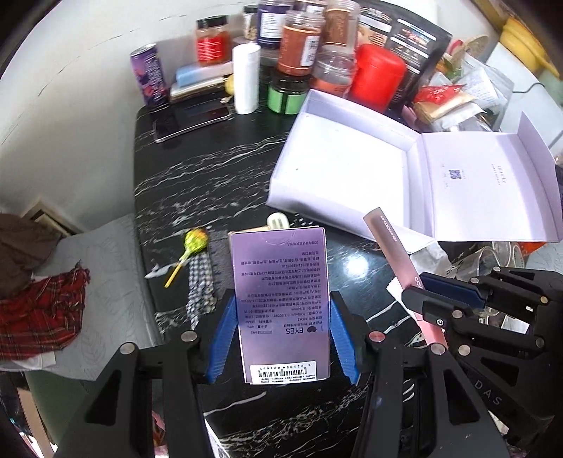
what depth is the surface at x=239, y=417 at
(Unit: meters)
~0.186 meters
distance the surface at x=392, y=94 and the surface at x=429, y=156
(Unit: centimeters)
~15.6 centimeters
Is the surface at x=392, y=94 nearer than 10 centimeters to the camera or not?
no
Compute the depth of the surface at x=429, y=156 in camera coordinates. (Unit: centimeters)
~27.5 centimeters
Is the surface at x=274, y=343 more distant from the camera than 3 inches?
yes
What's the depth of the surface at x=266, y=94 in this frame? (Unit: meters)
~0.361 meters
